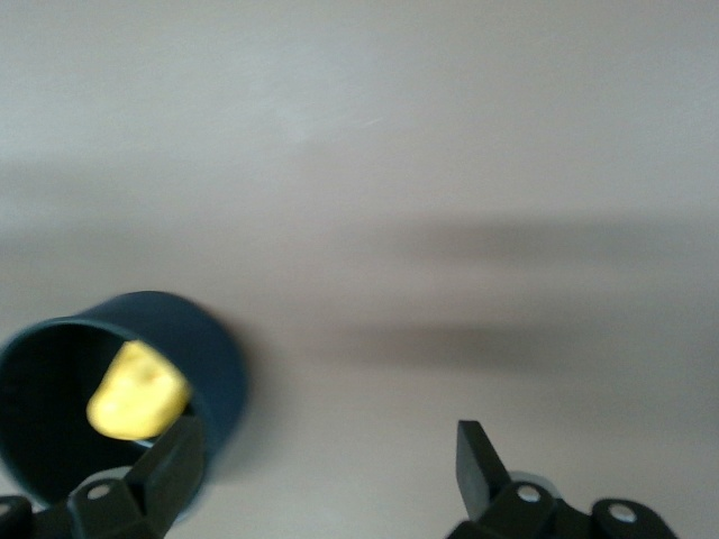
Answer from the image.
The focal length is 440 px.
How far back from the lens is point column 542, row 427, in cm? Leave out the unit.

34.3

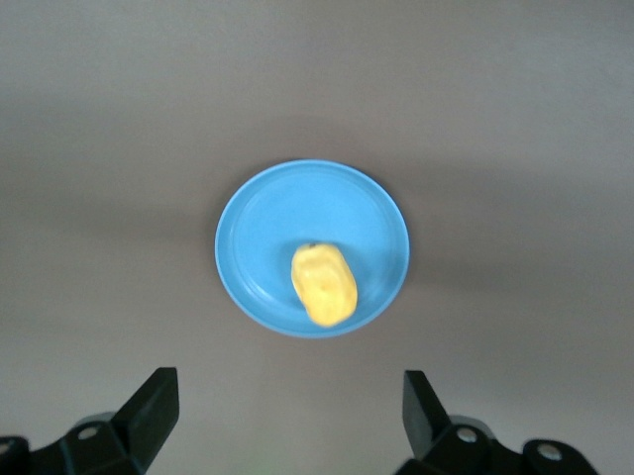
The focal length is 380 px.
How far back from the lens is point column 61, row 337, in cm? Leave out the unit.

45.9

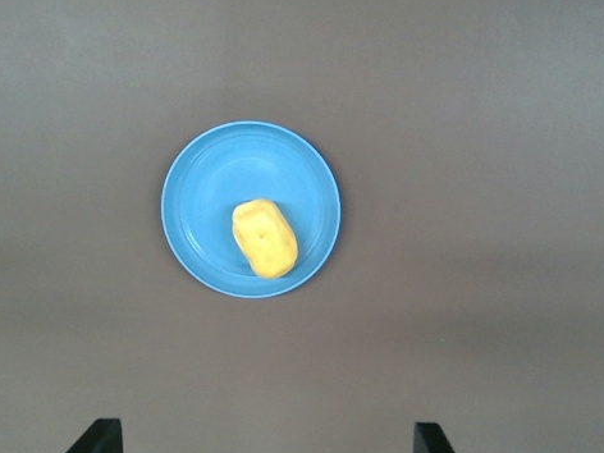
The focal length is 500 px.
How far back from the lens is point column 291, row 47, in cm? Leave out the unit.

54.1

